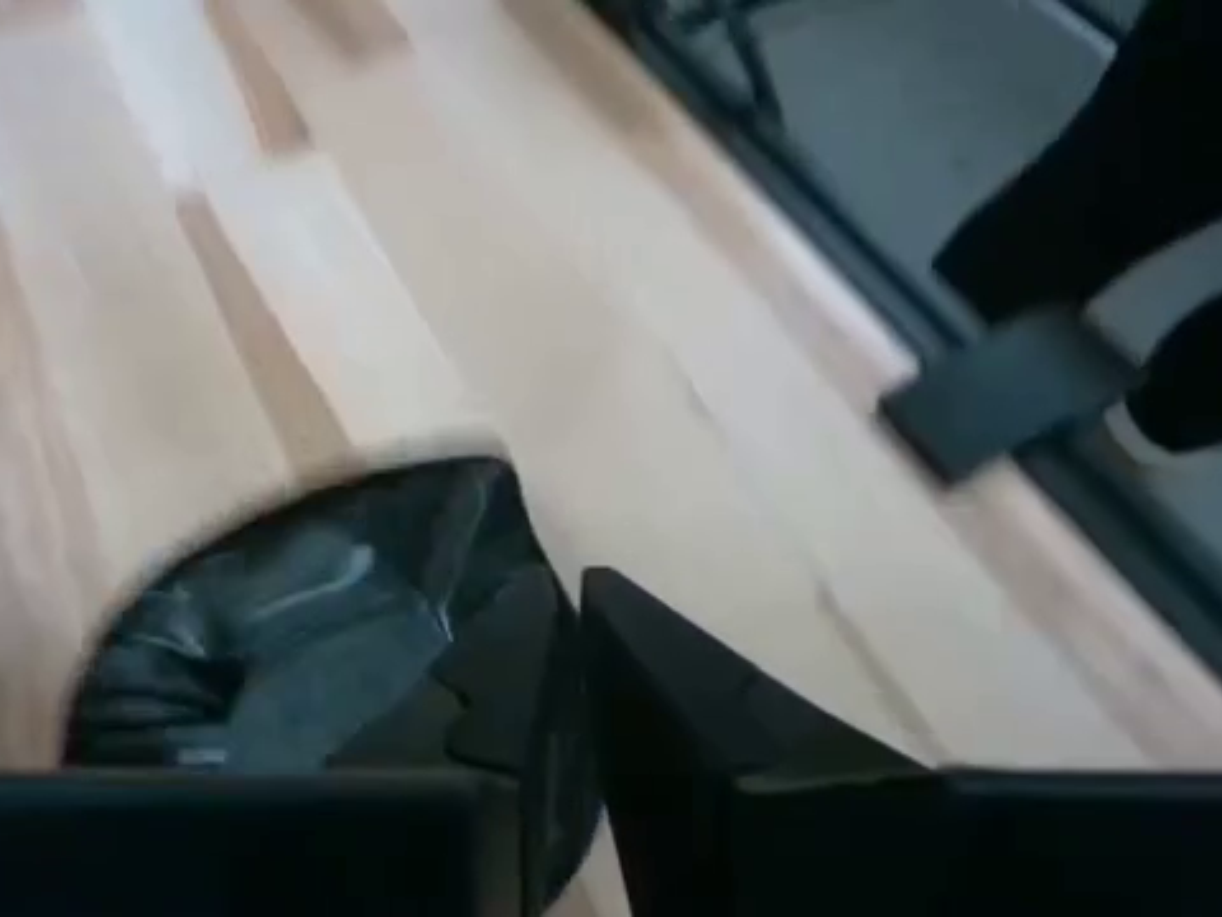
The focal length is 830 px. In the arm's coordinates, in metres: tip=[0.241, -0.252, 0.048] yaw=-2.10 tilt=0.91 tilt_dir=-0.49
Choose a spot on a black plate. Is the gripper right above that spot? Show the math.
Black plate: at (288, 638)
Spot straight below the gripper: (563, 724)
Offset right in the image ≈ -0.049 m
Offset up in the image ≈ 0.010 m
Image right, in the arm's axes = (cos(yaw), sin(yaw)) = (cos(-2.10), sin(-2.10)) = (-0.505, -0.863)
Image up, in the arm's axes = (-sin(yaw), cos(yaw)) = (0.863, -0.505)
Move = offset right · image right + offset up · image up = -0.049 · (-0.505, -0.863) + 0.010 · (0.863, -0.505) = (0.033, 0.037) m
New position = tip + move = (0.241, -0.252) + (0.033, 0.037) = (0.274, -0.215) m
Length of the move = √(0.033² + 0.037²) = 0.050 m
Lined up (within 0.02 m)? 0.050 ≥ 0.02, so no
